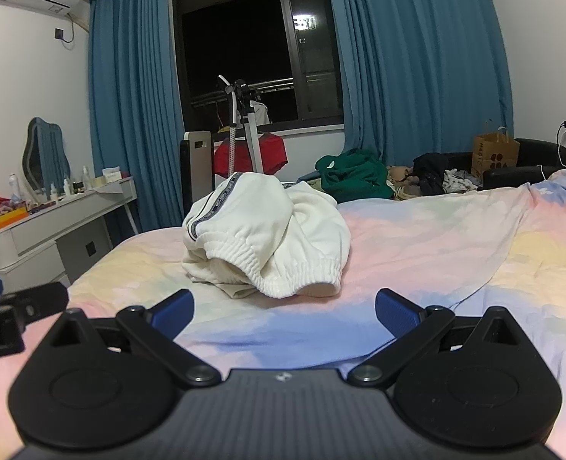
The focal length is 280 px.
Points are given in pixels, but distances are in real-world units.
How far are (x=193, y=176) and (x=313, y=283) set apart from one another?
2.862 feet

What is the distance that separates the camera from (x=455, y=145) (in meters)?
1.647

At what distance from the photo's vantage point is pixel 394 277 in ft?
1.372

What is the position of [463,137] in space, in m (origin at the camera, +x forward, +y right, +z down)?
(1.632, 1.263, -0.647)

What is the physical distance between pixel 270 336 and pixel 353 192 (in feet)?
3.762

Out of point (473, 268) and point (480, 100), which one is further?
point (480, 100)

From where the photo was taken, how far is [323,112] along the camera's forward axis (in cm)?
189.1

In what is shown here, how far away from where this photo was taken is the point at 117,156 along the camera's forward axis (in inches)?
69.71

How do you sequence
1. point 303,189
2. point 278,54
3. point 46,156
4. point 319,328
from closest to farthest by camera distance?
point 319,328 < point 303,189 < point 46,156 < point 278,54

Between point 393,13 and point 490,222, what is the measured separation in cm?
174.1

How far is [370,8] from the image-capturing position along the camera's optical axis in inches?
55.51

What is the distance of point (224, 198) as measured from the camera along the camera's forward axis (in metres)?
0.498

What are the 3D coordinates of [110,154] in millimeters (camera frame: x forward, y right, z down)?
(1762, -1268, -554)

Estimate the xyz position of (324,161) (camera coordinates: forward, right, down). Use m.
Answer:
(1.594, 0.235, -0.392)

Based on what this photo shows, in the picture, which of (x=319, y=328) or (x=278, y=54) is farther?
(x=278, y=54)

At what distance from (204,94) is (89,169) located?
1.077m

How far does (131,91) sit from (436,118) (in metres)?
2.121

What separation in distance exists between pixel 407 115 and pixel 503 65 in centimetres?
110.8

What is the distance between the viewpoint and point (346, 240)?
47.8 centimetres

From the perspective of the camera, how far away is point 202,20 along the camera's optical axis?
1781 millimetres

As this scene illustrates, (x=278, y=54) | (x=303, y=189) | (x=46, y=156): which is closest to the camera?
(x=303, y=189)

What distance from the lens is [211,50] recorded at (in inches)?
73.41
